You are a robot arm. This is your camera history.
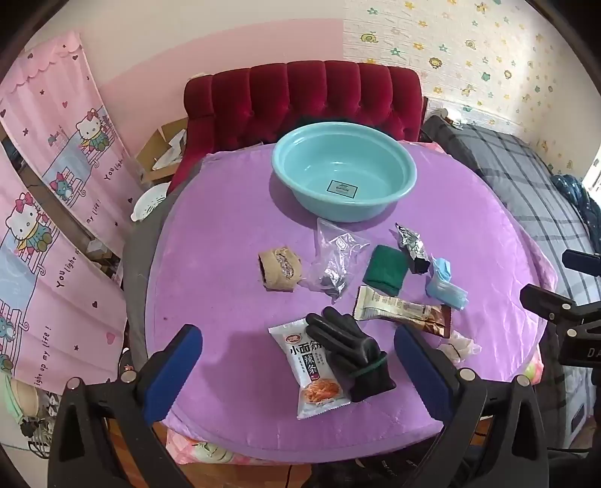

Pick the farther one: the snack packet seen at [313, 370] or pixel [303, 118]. pixel [303, 118]
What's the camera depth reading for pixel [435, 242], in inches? 15.2 inches
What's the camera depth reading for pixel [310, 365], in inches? 11.2 inches
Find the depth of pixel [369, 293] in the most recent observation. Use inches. 13.2 inches
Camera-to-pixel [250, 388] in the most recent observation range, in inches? 11.2 inches
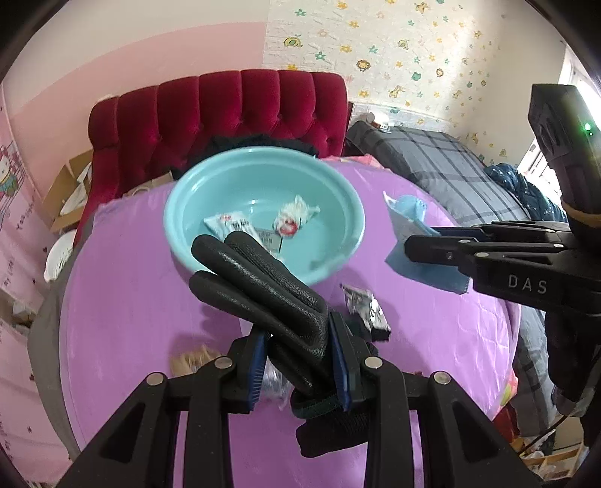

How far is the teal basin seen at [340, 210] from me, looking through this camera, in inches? 13.4 inches
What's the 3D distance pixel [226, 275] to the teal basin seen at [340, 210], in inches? 10.5 inches
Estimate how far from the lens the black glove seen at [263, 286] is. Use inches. 4.2 inches
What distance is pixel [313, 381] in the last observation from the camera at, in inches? 3.8 inches
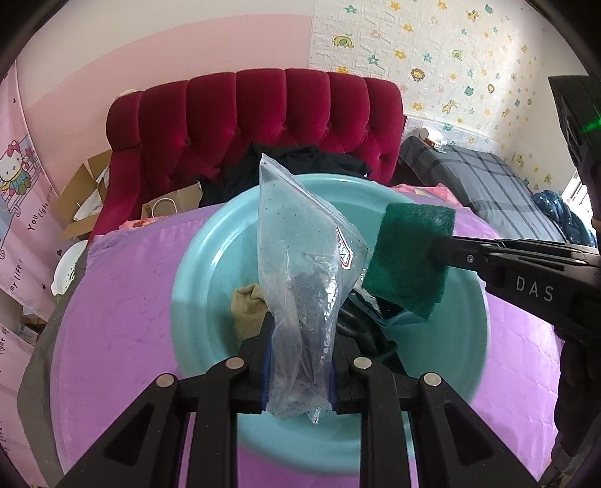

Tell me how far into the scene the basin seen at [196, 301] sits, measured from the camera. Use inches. 6.2 inches
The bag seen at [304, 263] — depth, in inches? 3.9 inches
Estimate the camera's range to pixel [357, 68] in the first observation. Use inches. 32.5 inches
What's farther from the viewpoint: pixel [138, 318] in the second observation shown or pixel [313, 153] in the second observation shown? pixel [313, 153] in the second observation shown
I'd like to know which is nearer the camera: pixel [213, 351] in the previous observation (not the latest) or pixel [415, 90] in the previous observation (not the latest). pixel [213, 351] in the previous observation (not the latest)
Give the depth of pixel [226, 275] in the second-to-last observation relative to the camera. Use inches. 4.2 inches
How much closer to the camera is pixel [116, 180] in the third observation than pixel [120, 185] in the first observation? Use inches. 16.5 inches
